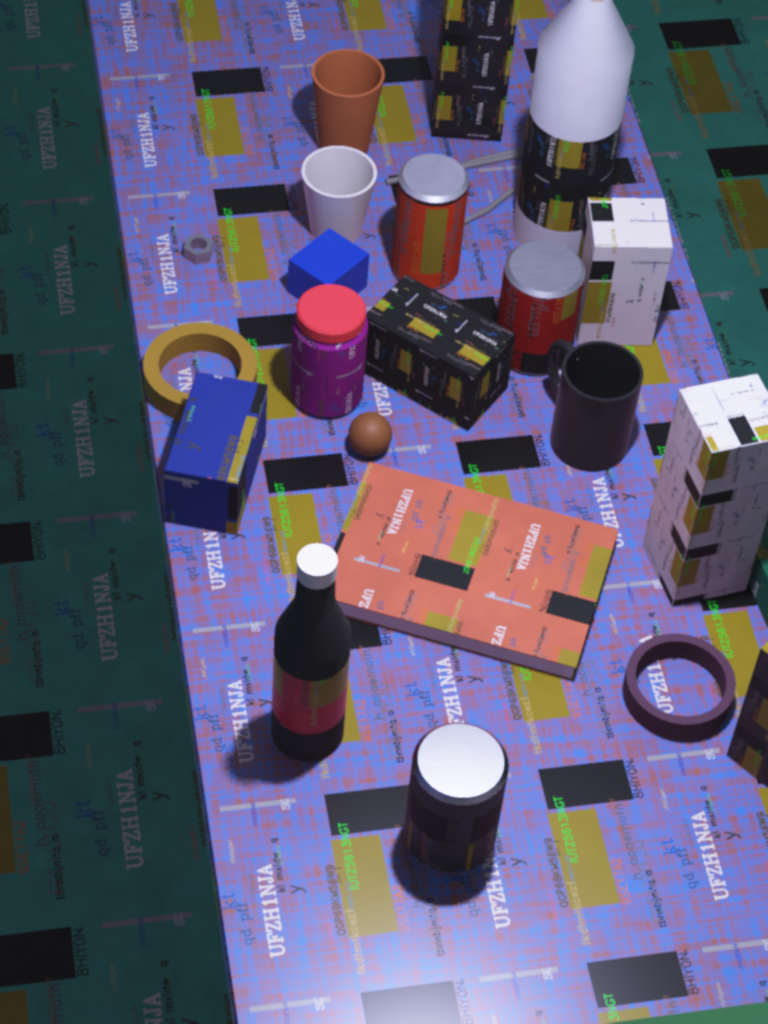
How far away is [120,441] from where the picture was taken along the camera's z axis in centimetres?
320.0

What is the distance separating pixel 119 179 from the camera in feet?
7.528

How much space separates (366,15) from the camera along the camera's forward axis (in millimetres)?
2475

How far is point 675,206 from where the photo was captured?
11.683 feet

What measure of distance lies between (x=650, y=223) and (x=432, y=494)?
32.7cm

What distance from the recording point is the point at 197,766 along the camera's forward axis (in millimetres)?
1882

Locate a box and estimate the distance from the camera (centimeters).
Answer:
[438,352], 207.0 centimeters

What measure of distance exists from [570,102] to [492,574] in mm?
449

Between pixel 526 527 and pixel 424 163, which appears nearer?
pixel 526 527

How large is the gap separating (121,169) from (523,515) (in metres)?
0.585

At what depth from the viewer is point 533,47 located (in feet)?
8.064

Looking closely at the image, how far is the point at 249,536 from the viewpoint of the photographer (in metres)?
2.022

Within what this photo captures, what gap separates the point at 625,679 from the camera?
1.927m

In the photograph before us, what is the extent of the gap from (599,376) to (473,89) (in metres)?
0.384

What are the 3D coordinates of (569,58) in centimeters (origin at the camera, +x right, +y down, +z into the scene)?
(16.7, -40.7, 207.5)

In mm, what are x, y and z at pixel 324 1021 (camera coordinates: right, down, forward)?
(-45, 383, 1737)

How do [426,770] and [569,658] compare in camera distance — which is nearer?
[426,770]

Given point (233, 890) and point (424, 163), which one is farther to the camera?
point (424, 163)
